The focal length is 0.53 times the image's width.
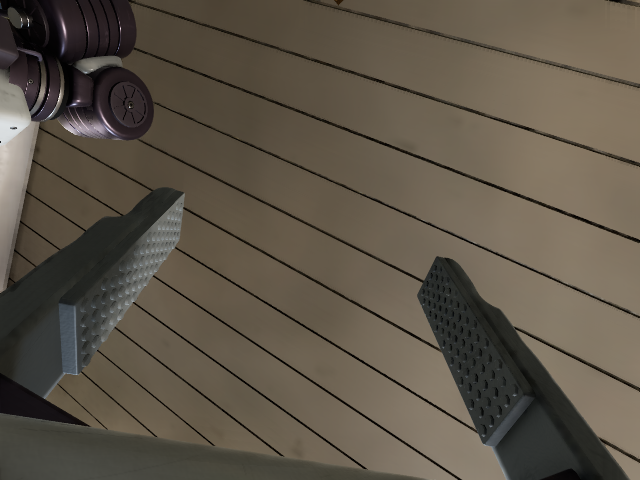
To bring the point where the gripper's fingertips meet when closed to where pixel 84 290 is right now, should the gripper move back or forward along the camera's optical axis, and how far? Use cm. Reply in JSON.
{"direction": "back", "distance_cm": 7.0}

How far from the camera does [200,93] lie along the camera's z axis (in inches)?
35.94

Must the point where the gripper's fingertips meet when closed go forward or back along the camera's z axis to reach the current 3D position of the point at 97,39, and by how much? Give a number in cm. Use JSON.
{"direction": "forward", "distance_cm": 17.2}

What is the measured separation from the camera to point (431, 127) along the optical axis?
0.706m

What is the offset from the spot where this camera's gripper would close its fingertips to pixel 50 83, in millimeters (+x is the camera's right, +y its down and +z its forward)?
(-218, -133, 142)

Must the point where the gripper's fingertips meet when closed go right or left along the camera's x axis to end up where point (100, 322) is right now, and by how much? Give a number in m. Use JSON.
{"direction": "left", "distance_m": 0.050}

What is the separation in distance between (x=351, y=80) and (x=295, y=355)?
65.3 cm

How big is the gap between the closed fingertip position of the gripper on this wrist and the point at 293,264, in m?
0.706

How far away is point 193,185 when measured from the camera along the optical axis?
0.944 metres

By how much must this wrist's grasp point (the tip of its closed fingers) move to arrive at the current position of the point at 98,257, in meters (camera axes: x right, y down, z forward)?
(-0.050, 0.001, -0.061)

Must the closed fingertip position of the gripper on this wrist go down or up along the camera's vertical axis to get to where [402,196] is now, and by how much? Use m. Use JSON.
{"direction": "up", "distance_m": 0.095}

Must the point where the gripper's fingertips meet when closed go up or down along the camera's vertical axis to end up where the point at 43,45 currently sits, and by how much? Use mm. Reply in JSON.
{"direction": "up", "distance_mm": 170}

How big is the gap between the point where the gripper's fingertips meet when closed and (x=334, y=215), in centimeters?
65.6

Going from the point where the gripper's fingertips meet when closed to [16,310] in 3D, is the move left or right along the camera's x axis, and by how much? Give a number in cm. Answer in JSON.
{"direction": "left", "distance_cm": 5.3}

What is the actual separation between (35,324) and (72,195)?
131.2cm

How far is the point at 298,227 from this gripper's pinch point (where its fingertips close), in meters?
0.691

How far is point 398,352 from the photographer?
0.764m

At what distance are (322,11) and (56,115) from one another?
2.146 feet

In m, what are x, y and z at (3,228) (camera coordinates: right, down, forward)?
(-1.116, -0.041, 1.234)

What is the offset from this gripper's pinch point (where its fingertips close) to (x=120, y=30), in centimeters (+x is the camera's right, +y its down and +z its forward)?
(-18.6, -20.3, 18.7)
